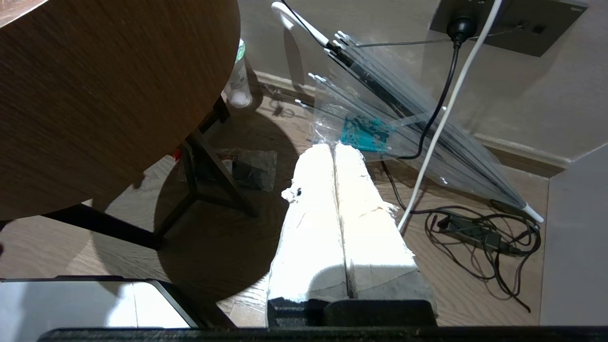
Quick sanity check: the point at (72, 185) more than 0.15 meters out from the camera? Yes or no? Yes
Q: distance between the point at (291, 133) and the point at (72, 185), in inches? 22.7 inches
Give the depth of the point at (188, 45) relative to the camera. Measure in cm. 23.5 centimeters
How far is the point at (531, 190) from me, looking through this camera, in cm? 69.3 centimeters
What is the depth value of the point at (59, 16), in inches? 6.1 inches
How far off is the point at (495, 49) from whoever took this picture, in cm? 47.3 centimeters
